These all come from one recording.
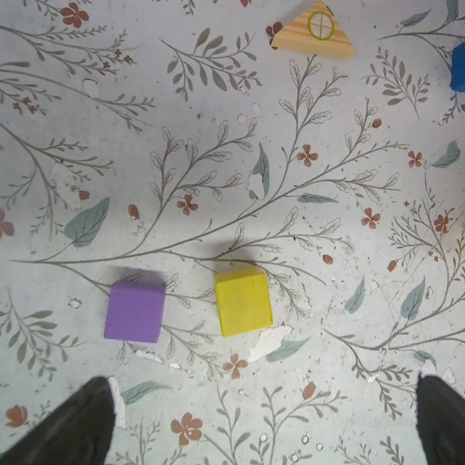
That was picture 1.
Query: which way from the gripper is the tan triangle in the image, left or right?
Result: right
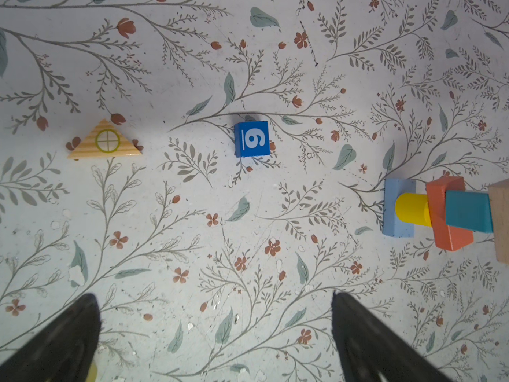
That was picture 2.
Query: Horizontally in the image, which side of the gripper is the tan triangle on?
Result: left
